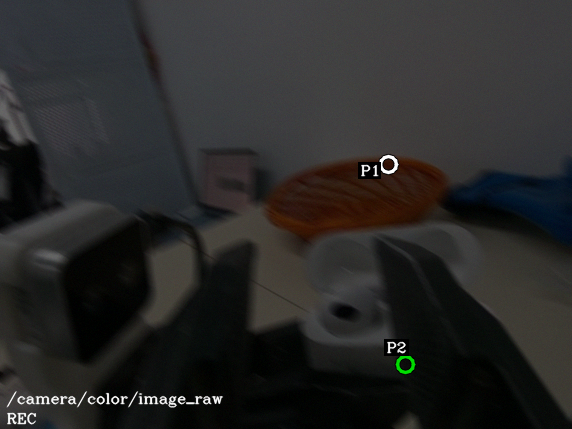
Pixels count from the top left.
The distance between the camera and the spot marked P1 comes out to 64 cm.
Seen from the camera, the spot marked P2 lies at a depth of 8 cm.
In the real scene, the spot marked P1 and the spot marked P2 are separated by 60 cm, point to point.
